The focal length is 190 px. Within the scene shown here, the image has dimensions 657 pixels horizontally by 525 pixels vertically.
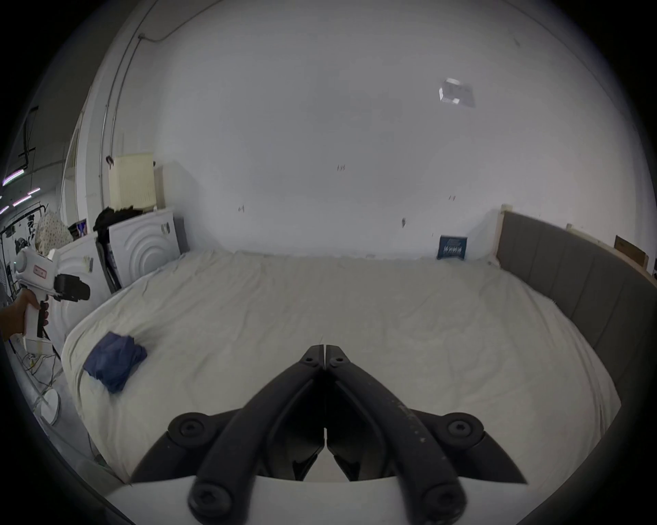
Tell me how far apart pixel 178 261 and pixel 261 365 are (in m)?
1.011

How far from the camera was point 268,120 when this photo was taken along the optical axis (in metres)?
0.888

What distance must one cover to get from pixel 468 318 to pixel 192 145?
1.834 metres

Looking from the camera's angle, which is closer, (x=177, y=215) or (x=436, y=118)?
(x=436, y=118)

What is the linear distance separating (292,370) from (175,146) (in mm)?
1830

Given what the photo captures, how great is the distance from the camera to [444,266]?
842 mm

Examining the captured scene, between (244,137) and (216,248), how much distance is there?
2.623ft

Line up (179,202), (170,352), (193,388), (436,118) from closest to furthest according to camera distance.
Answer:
(193,388) → (170,352) → (436,118) → (179,202)

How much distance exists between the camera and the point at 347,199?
99.1 cm

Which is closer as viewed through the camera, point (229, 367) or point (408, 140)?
point (229, 367)

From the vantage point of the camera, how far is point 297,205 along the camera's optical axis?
105.1 centimetres

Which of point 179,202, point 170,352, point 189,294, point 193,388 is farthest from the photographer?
point 179,202

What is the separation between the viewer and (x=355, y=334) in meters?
0.457

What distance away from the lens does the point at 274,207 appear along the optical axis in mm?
1082

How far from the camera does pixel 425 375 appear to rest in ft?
1.069

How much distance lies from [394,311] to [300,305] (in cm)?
28.4

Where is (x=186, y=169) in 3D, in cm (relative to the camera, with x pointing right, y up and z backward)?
(-107.1, 70.4, -109.5)

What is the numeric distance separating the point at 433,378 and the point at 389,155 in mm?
963

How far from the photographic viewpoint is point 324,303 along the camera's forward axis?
59.3cm

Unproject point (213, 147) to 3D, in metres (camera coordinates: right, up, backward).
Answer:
(-0.772, 0.778, -1.001)

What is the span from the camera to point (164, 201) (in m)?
1.236

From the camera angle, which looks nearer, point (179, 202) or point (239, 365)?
point (239, 365)

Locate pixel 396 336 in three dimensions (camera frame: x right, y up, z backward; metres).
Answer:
(0.166, -0.182, -0.439)
